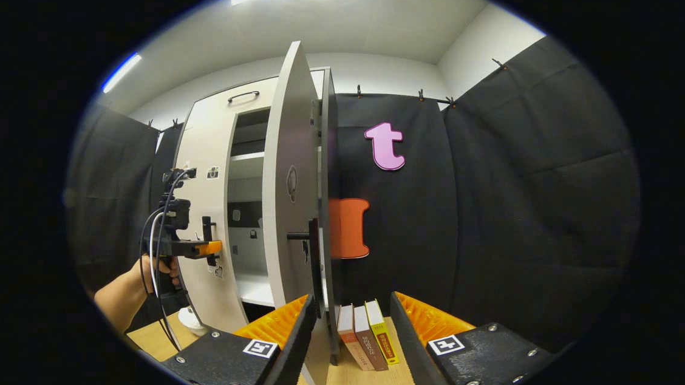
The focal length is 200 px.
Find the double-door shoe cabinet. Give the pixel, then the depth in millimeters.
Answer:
(215, 113), 348 millimeters

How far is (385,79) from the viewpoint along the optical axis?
116.7 cm

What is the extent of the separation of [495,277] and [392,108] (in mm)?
801

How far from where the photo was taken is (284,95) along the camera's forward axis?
12.9 centimetres

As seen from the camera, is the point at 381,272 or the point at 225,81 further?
the point at 225,81

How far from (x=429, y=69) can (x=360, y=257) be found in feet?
5.576

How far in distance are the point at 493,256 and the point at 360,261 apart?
43.9cm

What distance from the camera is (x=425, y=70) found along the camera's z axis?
119.3cm

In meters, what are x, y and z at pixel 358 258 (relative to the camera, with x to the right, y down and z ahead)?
(0.051, 0.242, 0.590)

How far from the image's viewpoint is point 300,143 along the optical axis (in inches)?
7.46

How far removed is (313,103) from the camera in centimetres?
26.2

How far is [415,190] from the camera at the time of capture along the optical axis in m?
0.624

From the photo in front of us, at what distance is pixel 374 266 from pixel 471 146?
59.6 centimetres

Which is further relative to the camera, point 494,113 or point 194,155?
point 494,113

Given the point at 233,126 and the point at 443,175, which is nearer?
the point at 233,126

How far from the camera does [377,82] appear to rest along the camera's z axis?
116.2 cm

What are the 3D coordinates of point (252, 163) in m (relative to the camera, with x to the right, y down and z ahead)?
(-0.191, -0.072, 0.378)

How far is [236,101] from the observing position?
0.352 meters
